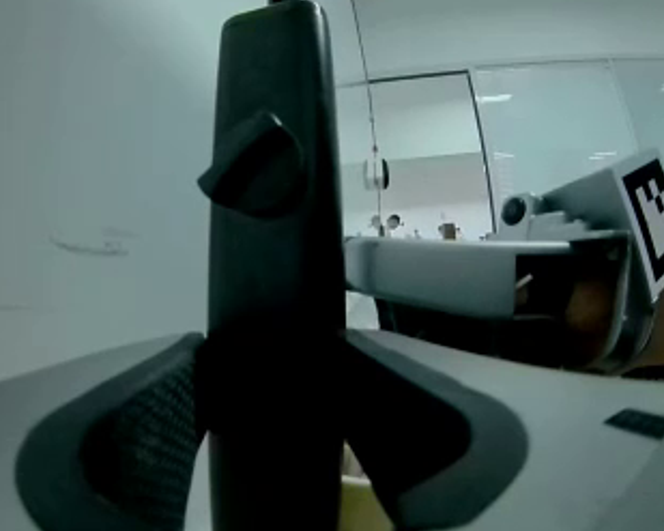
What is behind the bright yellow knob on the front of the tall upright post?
The knob-like part on the post is black, not bright yellow, and it sits against the dark post itself.
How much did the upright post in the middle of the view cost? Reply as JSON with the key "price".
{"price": "cannot tell from the photo"}
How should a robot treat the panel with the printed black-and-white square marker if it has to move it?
Hold it by its edges and avoid covering or scratching the printed pattern.
I need the actual distance from the black stand post at column 276, row 190 to the point at column 413, row 138, not the on-screen one.
Approximately 2486 mm
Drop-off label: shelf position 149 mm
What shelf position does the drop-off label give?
The label gives a shelf position of 149 mm.
